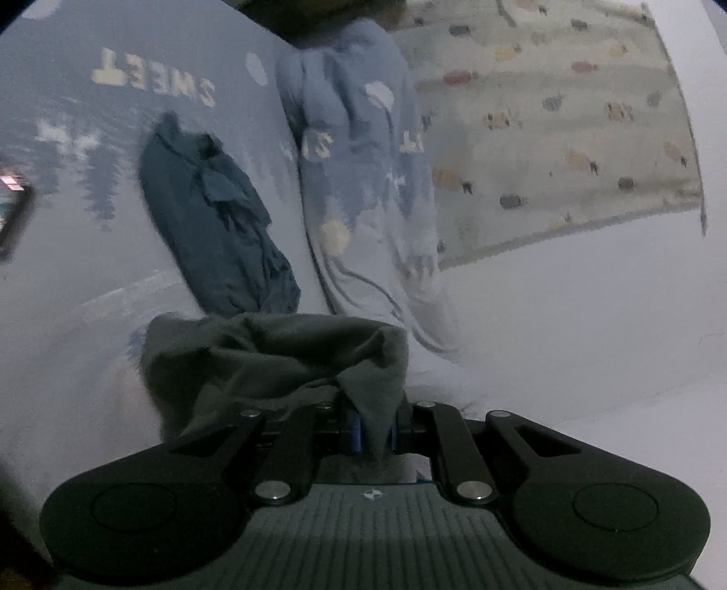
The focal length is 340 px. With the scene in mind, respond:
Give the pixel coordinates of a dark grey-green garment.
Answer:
[272, 359]

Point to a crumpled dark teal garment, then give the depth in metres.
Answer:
[213, 231], 0.400 metres

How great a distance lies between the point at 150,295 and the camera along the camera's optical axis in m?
0.316

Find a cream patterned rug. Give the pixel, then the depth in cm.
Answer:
(568, 136), 111.1 cm

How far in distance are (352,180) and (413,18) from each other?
3.275 feet

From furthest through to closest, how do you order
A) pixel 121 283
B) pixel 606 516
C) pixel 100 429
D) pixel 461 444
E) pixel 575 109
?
1. pixel 575 109
2. pixel 121 283
3. pixel 100 429
4. pixel 461 444
5. pixel 606 516

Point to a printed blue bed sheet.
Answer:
(68, 272)

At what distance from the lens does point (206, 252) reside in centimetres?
38.7

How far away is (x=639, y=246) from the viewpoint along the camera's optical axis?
118.1 centimetres

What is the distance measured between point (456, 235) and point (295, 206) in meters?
0.792

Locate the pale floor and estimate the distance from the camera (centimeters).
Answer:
(590,317), 132.5 centimeters

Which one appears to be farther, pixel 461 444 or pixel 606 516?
pixel 461 444

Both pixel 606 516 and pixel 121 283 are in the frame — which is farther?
pixel 121 283

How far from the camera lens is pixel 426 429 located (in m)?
0.097

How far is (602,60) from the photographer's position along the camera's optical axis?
0.938 m

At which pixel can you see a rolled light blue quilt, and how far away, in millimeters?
(364,181), 752 millimeters

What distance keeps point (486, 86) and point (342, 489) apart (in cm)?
147.4

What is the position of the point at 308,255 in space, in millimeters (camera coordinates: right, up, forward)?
(-152, 123, 760)

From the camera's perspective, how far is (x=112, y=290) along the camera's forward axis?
10.48 inches

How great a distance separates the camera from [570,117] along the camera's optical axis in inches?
42.52

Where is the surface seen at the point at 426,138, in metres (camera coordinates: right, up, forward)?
(0.200, 0.678, 1.227)

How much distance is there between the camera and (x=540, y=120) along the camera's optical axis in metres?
1.115

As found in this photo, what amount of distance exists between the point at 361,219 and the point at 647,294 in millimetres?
1394
